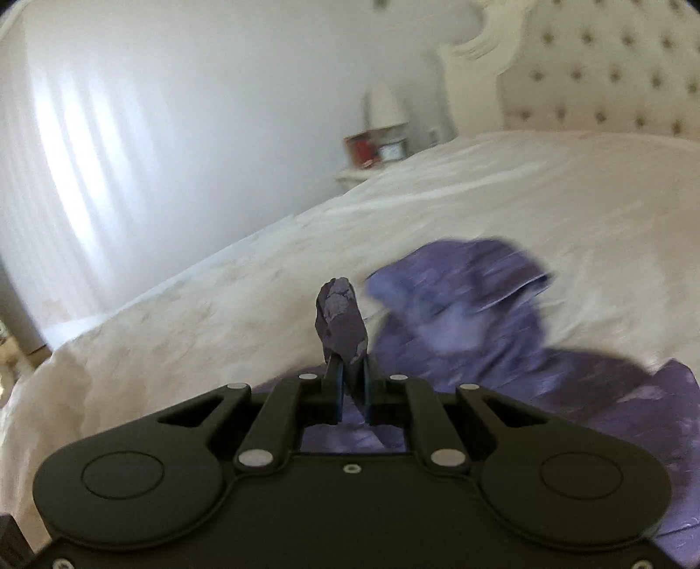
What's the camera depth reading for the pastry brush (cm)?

This image doesn't seem to have a pastry brush in it.

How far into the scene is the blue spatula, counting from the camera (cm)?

I don't see the blue spatula anywhere in the frame.

